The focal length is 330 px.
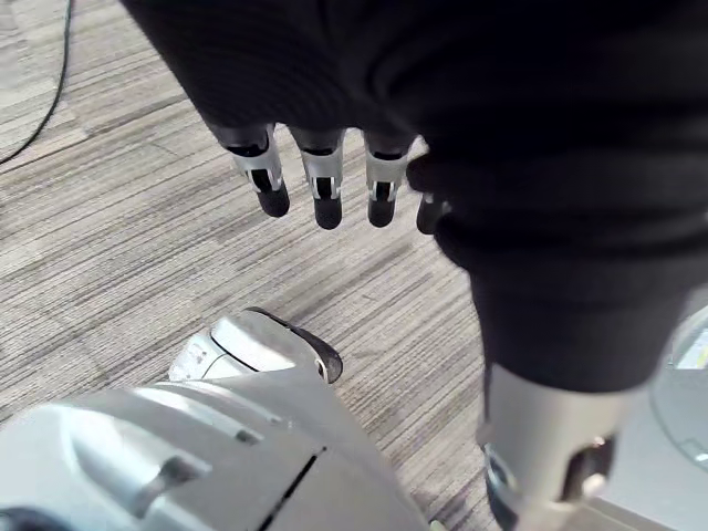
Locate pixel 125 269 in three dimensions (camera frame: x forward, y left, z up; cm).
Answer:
(51.1, 36.6, 1.3)

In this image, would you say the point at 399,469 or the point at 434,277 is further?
the point at 434,277

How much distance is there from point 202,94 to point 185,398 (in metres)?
0.094

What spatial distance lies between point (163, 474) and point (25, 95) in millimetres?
738

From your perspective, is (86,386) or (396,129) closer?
(396,129)

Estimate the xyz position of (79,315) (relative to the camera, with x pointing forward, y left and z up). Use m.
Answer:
(0.484, 0.415, -0.055)

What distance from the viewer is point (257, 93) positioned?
69 millimetres

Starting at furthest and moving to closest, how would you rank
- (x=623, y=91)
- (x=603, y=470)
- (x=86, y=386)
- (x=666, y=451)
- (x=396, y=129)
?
(x=86, y=386)
(x=666, y=451)
(x=603, y=470)
(x=396, y=129)
(x=623, y=91)

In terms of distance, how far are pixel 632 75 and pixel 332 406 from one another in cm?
18.7

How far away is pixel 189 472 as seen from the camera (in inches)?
3.32

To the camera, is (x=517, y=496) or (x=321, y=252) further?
(x=321, y=252)

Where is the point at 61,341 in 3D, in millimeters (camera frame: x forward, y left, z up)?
(472, 431, -90)

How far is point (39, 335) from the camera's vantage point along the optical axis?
0.467 metres

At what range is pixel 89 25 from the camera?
558mm

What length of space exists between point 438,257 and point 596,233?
0.611 m

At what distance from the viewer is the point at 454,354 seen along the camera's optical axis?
60.7 cm

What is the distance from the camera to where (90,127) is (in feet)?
1.752

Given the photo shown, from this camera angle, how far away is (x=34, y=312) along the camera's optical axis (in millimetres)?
471

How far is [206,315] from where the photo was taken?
52.3 cm

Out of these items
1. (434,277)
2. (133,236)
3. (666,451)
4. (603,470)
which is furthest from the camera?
(434,277)

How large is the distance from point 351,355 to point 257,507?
48.4cm

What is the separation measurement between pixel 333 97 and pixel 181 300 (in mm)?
537

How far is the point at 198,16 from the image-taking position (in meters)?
0.052
